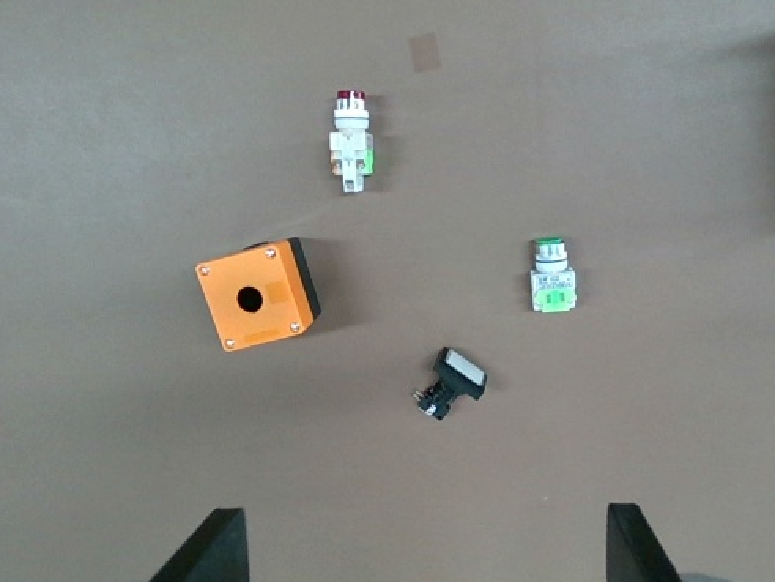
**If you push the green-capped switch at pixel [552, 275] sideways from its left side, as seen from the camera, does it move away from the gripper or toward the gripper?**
away from the gripper

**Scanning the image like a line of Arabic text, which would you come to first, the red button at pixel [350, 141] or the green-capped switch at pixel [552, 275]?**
the green-capped switch

